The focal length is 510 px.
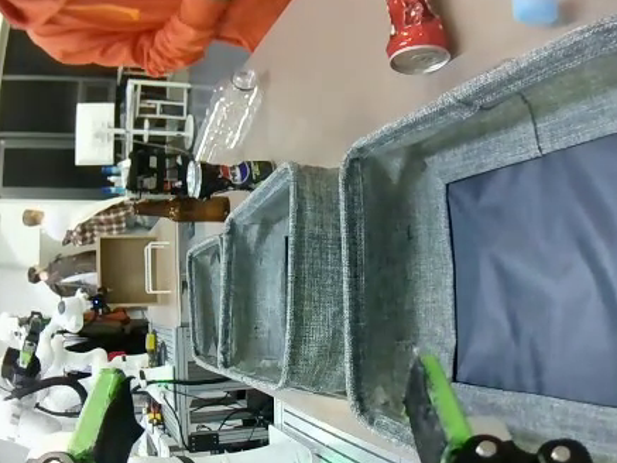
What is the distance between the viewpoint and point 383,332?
41.7cm

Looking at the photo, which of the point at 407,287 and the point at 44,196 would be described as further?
the point at 44,196

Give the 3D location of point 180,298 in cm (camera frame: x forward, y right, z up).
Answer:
(226.8, -58.2, -30.6)

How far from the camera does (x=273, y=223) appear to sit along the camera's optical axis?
2.357 feet

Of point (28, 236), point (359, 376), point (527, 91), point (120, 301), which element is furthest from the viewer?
point (28, 236)

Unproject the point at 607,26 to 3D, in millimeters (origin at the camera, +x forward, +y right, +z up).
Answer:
(186, 134, 89)

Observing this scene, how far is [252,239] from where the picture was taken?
730 mm

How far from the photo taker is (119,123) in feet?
16.36

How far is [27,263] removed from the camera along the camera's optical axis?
483.8 centimetres

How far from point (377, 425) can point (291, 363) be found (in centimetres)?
9.9

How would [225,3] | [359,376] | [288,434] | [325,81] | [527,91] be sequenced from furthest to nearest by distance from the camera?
[288,434] > [225,3] > [325,81] > [359,376] > [527,91]

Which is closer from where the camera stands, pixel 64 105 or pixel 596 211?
pixel 596 211

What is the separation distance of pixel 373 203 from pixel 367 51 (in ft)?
0.68

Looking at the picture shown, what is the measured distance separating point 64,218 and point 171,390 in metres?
3.66

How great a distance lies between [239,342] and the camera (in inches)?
27.37

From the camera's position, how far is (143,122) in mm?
4973

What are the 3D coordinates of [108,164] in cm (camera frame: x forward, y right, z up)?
(490.0, -202.6, 69.1)

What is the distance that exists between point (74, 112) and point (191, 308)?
16.432 ft

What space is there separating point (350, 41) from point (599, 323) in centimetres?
41.5

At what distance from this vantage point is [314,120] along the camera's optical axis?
2.145ft

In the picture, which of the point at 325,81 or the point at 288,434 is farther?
the point at 288,434

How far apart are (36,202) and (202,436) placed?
3.89 meters

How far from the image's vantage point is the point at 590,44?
20.1 cm
